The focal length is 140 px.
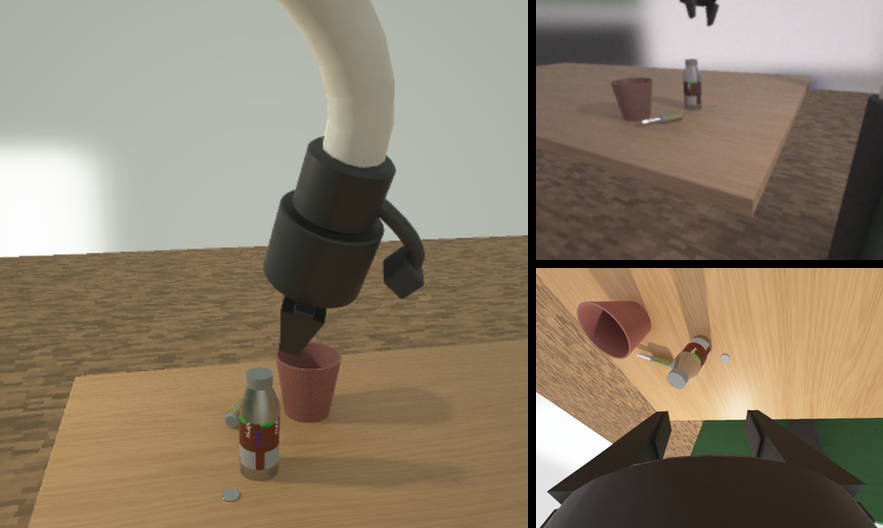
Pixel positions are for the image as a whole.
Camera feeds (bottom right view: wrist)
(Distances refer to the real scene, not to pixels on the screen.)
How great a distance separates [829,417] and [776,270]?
1.050 ft

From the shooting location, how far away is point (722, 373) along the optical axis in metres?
0.321

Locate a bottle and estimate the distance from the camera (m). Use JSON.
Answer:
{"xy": [689, 361], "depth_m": 0.211}

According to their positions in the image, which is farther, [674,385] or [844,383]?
[844,383]

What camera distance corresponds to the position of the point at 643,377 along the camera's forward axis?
1.339ft

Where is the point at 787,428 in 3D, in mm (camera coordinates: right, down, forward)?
(354, 136, 623)

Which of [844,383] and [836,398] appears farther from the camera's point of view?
[836,398]

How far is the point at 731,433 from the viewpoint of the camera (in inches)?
28.01

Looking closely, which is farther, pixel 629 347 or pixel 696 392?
pixel 696 392

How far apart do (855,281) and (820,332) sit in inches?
2.42

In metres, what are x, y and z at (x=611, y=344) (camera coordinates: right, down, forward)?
(-0.191, -0.104, 0.267)

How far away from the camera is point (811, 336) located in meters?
0.222

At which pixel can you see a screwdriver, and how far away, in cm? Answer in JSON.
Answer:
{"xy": [658, 361], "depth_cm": 32.0}

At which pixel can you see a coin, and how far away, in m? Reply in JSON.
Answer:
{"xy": [725, 359], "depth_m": 0.290}

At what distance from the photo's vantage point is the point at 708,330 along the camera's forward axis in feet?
0.857

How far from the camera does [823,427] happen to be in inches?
22.42

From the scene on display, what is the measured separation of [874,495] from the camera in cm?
38.7

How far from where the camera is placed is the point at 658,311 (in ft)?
0.860

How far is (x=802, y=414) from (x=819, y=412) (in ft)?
0.109

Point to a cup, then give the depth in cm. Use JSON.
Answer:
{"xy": [610, 329], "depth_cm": 26.9}

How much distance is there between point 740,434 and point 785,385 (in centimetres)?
44.3
